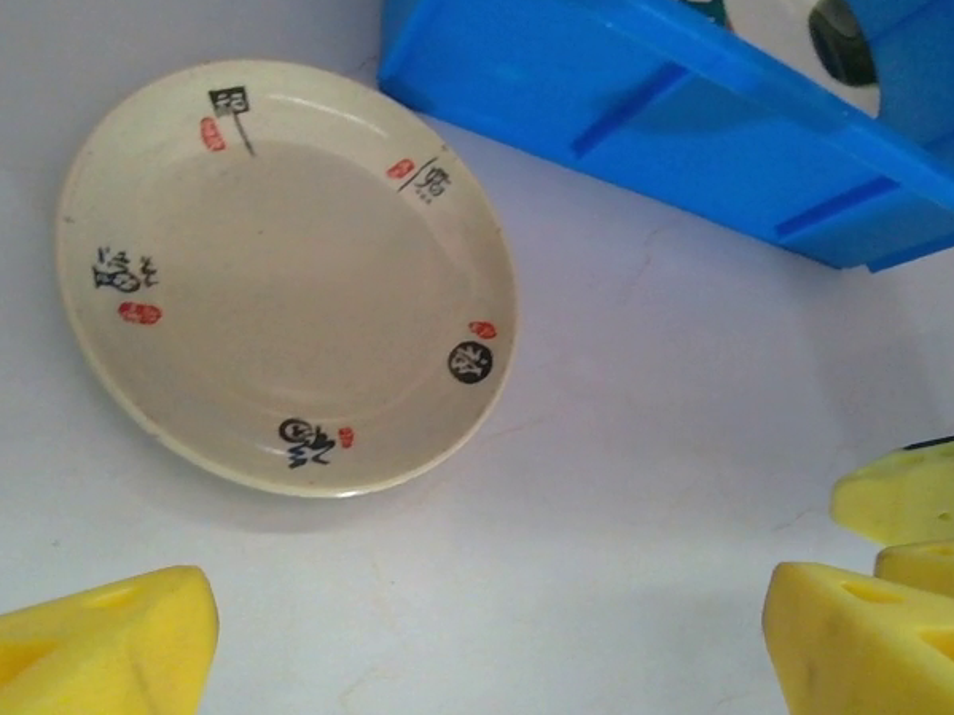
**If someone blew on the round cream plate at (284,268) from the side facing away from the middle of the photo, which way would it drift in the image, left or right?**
right

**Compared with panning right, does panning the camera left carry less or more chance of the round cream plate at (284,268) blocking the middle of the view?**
more

